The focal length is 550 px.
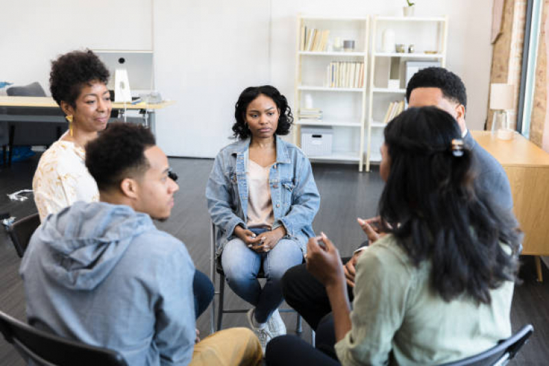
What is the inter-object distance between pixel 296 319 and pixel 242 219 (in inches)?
26.3

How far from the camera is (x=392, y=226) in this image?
3.94 feet

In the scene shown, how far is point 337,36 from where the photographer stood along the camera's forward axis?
632 centimetres

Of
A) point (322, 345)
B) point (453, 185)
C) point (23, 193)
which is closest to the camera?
point (453, 185)

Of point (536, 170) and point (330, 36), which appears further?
point (330, 36)

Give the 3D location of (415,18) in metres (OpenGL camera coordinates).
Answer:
(1.48, 1.73, -5.74)

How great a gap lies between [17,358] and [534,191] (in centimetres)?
275

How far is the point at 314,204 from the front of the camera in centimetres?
243

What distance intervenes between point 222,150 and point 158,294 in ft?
4.44

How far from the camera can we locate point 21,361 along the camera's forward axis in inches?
92.0

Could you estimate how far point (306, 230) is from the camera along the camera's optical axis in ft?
7.96

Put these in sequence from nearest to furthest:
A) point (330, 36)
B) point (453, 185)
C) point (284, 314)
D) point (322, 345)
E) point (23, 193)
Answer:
point (453, 185), point (322, 345), point (284, 314), point (23, 193), point (330, 36)

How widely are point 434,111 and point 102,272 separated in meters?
0.79

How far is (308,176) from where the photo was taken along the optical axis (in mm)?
2461

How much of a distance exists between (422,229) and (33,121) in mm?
5031

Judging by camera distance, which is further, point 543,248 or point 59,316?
point 543,248

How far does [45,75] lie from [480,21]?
17.3ft

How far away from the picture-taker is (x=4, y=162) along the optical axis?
20.4ft

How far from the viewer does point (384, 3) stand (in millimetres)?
6145

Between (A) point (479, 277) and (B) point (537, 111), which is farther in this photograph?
(B) point (537, 111)

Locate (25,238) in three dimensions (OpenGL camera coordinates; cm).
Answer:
(-85, -19, -185)

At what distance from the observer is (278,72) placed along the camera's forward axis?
652 centimetres

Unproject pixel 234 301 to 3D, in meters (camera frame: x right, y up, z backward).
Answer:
(-0.22, -0.64, -2.96)
